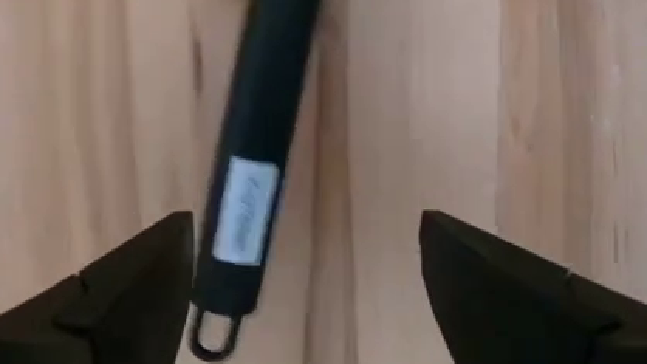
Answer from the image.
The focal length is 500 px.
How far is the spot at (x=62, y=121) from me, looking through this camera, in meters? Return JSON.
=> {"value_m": 0.158}
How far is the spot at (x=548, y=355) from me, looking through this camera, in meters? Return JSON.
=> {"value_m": 0.071}
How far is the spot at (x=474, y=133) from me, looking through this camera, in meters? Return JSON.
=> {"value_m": 0.157}
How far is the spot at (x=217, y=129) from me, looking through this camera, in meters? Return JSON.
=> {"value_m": 0.157}
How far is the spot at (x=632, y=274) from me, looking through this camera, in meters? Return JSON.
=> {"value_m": 0.164}
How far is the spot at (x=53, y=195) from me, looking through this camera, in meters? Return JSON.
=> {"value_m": 0.162}
